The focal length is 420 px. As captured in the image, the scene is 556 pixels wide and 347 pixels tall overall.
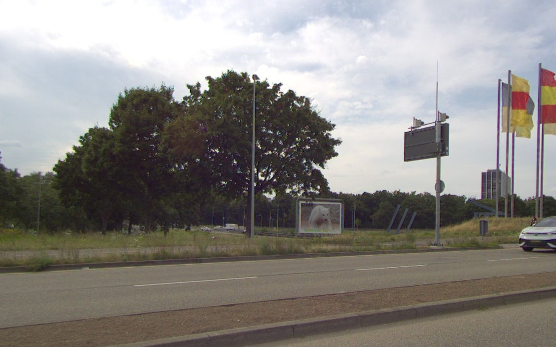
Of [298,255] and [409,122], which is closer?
[298,255]

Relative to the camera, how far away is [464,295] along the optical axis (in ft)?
21.2

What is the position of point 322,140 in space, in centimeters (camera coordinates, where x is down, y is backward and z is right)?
(-241, -3260, 336)

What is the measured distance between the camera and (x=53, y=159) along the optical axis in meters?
43.0

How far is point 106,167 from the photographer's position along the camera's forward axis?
38.3 meters

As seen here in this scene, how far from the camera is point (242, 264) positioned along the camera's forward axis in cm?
1194

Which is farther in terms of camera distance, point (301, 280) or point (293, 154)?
point (293, 154)

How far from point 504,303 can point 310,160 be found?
26.0 metres

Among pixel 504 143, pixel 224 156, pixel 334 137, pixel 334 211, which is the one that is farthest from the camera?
pixel 334 211

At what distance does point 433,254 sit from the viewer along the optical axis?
1506 cm

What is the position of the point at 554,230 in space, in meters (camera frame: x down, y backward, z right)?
(2.39, -18.48, 11.86)

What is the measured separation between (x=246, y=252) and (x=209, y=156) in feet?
69.1

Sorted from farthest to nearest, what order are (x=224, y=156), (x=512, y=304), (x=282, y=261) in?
(x=224, y=156), (x=282, y=261), (x=512, y=304)

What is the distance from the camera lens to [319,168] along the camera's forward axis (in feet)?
107

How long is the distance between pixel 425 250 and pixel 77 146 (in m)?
38.8

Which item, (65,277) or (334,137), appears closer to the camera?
(65,277)

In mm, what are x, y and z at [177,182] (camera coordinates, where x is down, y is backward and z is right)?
(811, -40030, -9506)

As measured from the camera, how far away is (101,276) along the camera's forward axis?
925cm

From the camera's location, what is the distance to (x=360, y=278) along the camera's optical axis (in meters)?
9.06

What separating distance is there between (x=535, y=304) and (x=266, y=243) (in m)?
9.90

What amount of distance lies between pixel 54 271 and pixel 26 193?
76916mm

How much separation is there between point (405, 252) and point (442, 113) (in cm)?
862

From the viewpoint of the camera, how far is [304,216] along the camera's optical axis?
6945cm
